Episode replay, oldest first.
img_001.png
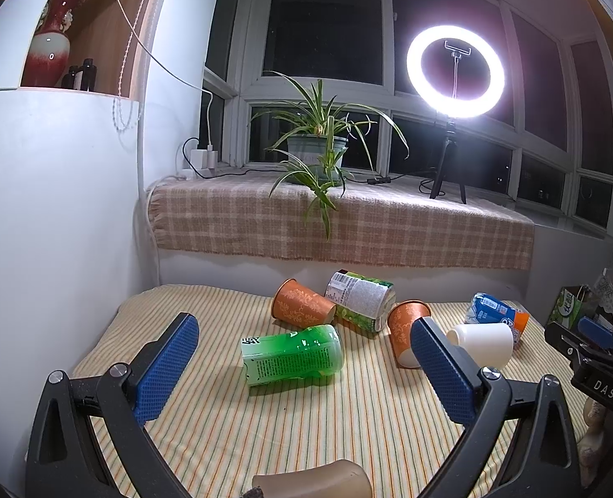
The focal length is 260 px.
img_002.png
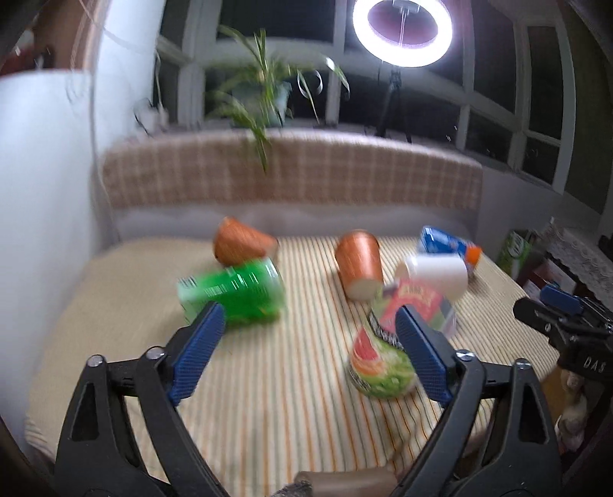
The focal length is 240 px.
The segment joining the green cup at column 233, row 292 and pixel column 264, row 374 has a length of nine centimetres.
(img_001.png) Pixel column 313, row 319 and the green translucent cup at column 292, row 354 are ten centimetres apart.
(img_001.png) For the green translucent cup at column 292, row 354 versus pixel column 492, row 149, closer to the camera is the green translucent cup at column 292, row 354.
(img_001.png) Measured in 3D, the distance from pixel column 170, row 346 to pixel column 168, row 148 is sixty-two centimetres.
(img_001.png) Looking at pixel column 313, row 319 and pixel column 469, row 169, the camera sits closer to pixel column 313, row 319.
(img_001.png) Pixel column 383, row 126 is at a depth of one hundred nine centimetres.
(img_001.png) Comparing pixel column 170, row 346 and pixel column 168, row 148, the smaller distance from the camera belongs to pixel column 170, row 346.
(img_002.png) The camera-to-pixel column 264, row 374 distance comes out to twenty-one centimetres.
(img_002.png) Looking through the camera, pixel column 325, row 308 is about thirty centimetres away.
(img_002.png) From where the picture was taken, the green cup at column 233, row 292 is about twenty-four centimetres away.
